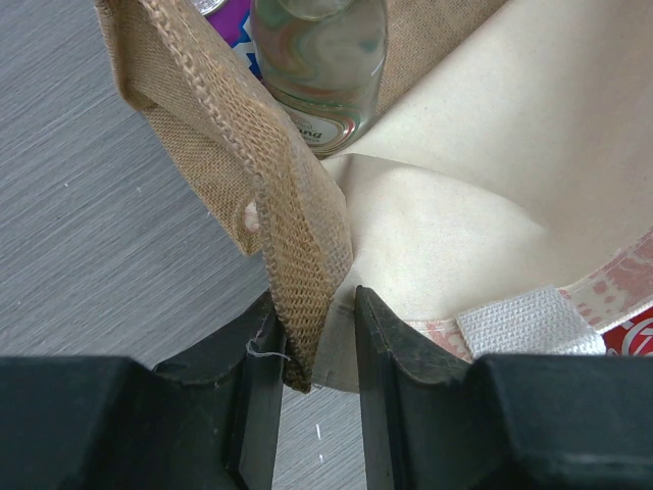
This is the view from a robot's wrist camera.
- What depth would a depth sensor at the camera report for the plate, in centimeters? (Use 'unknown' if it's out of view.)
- unknown
